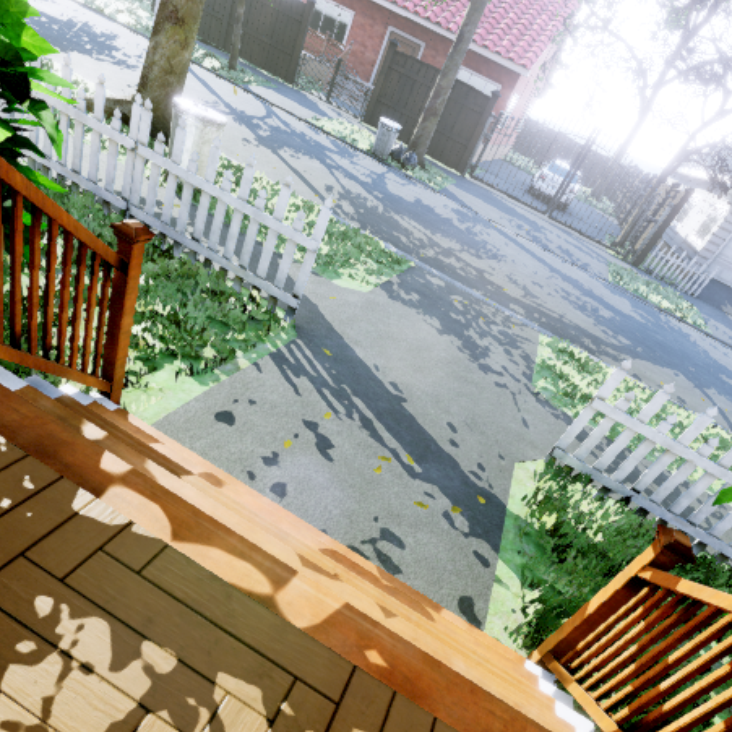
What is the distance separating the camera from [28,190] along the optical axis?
1.93 m

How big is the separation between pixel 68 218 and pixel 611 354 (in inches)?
345

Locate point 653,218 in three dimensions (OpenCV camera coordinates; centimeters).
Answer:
(924, -464, 1729)

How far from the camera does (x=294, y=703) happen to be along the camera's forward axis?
4.51 ft

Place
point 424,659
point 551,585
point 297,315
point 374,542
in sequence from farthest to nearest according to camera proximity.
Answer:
point 297,315
point 551,585
point 374,542
point 424,659

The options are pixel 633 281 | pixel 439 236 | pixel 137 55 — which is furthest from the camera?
pixel 633 281

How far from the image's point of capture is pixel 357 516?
3.17m

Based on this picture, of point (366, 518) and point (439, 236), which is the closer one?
point (366, 518)

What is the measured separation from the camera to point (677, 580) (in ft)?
6.36

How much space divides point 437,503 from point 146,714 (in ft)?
8.56

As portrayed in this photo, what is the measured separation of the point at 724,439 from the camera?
24.8 ft

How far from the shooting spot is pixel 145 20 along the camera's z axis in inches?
763

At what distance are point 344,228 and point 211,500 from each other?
22.6 ft

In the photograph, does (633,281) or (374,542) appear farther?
(633,281)

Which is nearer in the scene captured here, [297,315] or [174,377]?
[174,377]

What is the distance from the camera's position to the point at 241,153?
10.2 metres

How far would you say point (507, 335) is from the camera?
7.52 meters

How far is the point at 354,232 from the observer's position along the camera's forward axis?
8684 mm

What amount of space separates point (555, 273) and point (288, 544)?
1180 centimetres

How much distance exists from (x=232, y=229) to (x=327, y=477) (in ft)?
9.11

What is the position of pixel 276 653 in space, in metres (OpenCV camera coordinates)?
(-0.27, 0.86, 1.48)

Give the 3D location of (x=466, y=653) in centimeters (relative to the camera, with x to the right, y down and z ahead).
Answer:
(43, 125, 213)

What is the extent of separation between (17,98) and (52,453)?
7.43ft
